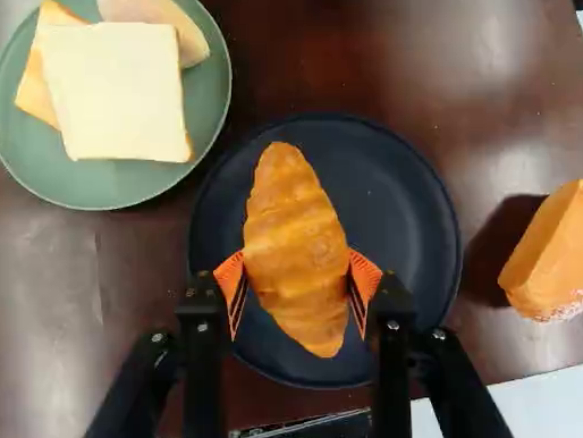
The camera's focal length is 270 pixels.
### What is the direct line distance between the green plate at (93, 186) and the dark round plate at (405, 200)? Tell me briefly.
Looks like 31.5 cm.

### How far do you reckon point (106, 243) is from the golden-brown croissant at (296, 246)? Tell me briefly.
approx 22.9 cm

### depth of the green plate at (93, 186)
Tell me briefly.
Depth: 27.7 cm.

### Pick the farther one: the golden-brown croissant at (296, 246) or the dark round plate at (405, 200). Answer in a sentence.
The dark round plate, it's more distant.

### Who's farther from the camera here, point (218, 288) or point (505, 286)? Answer in a sentence.
It's point (505, 286).

### depth of point (106, 243)
Tell me briefly.
Roughly 27.7 cm.

### How far is point (285, 126) from me, looking through this camera? Answer in a sentence.
I'd say 26.8 cm.

### Which one is farther, camera-wise: point (320, 379) or point (15, 15)? Answer in a sentence.
Point (15, 15) is the farther one.

